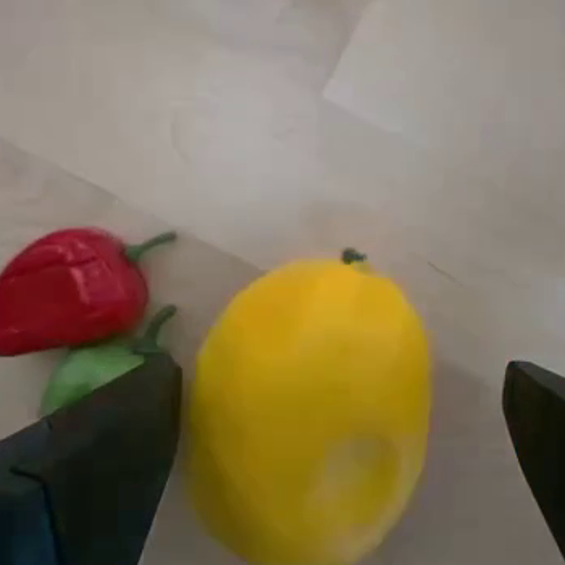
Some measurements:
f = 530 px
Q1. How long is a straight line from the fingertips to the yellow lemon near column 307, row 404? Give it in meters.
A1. 0.013

